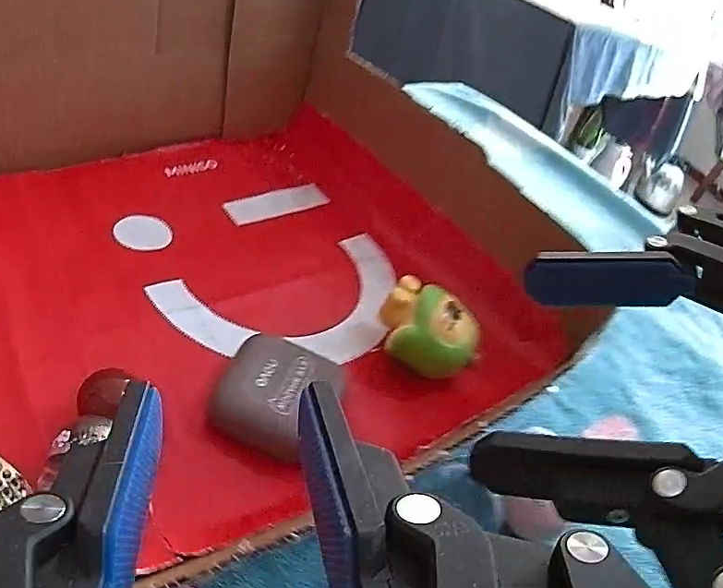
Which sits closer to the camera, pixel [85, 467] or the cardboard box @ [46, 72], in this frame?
Pixel [85, 467], by the look of it.
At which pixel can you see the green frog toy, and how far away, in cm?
[429, 330], 24.6 cm
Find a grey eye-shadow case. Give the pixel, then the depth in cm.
[273, 405], 20.9 cm
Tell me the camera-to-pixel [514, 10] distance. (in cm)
Somewhere near 114.7 cm.
